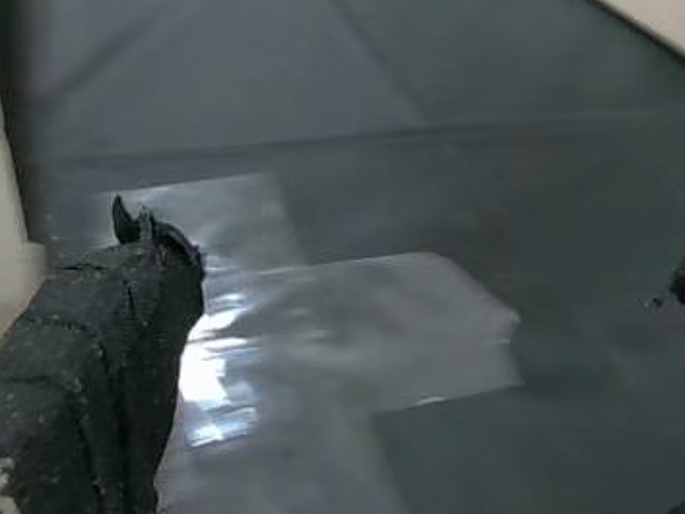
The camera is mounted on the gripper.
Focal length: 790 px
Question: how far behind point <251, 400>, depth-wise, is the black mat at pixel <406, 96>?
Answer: 5.2 inches

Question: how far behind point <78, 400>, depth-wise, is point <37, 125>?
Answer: 8.5 inches

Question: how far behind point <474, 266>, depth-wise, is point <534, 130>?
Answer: 2.9 inches

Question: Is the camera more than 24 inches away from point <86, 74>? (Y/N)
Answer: N

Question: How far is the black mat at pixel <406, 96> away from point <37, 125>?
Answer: 5.7 inches

